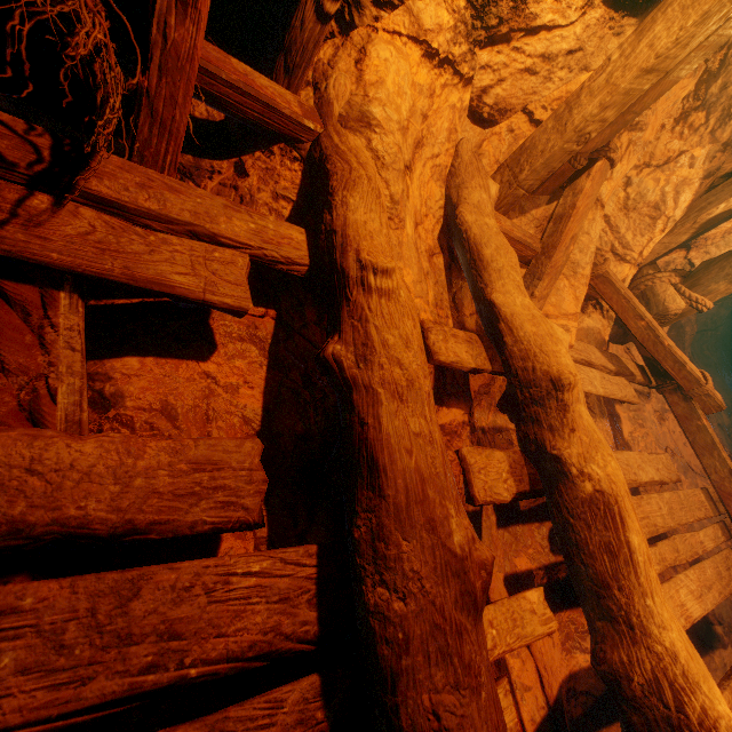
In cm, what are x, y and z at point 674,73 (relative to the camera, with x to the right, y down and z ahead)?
(185, -175, 220)

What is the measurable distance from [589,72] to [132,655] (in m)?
3.64

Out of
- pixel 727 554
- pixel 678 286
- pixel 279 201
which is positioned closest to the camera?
pixel 279 201

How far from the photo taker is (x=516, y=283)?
7.06 feet

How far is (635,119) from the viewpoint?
2.54 meters

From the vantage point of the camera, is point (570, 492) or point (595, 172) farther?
point (595, 172)

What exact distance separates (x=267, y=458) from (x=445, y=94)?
7.79 feet

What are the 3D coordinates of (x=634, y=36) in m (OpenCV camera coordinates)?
(1.50, -1.85, 2.05)

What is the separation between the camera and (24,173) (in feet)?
3.48

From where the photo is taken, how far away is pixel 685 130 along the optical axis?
2854 mm

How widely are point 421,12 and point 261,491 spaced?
7.97 feet

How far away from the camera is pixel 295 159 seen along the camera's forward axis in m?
1.82

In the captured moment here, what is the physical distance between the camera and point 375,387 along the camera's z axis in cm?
114

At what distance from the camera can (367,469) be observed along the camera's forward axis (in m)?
1.03

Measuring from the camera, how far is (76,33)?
1179mm

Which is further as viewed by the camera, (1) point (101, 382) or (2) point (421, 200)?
(2) point (421, 200)

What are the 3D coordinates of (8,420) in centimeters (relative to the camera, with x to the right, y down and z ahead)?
(-84, 13, 86)

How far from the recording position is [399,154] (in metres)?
1.91

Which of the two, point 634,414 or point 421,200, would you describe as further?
point 634,414

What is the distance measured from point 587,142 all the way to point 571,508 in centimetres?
223

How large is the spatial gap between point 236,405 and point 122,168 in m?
0.90

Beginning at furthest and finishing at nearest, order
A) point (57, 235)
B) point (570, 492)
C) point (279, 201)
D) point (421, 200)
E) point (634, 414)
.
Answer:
point (634, 414), point (421, 200), point (279, 201), point (570, 492), point (57, 235)

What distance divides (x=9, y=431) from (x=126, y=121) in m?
1.64
